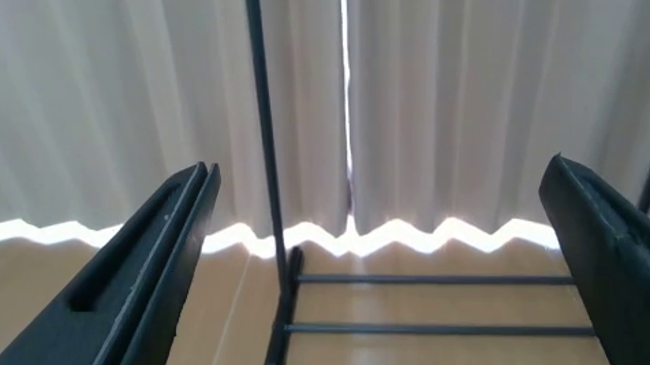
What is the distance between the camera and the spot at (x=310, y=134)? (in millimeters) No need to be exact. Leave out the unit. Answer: 1125
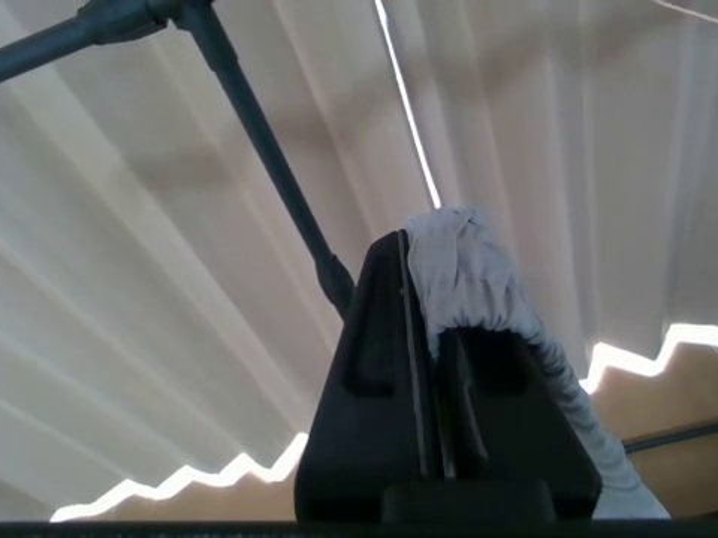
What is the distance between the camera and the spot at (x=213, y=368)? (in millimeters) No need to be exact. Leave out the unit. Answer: 984
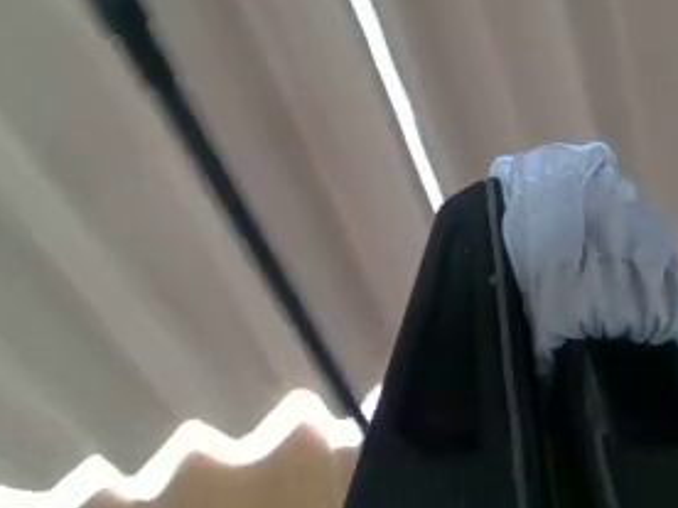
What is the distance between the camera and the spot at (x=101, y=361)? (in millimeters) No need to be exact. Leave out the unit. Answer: 1127
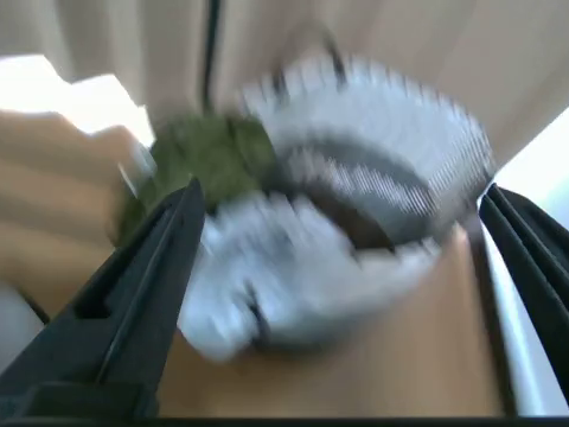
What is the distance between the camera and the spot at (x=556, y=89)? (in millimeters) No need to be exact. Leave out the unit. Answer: 757
